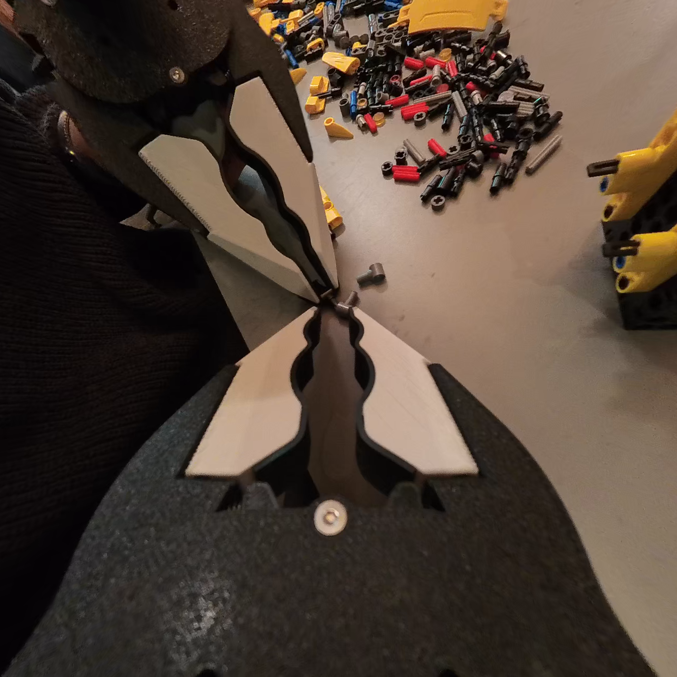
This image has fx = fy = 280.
the grey connector at 352,298 observed depth: 16.0cm.
the point at 479,350 distance from viewpoint: 13.4cm.
lens-to-point at 246,479 distance: 6.3cm.
lens-to-point at 261,146 distance: 13.2cm.
depth separation the point at 551,166 to the point at 169,380: 4.7cm.
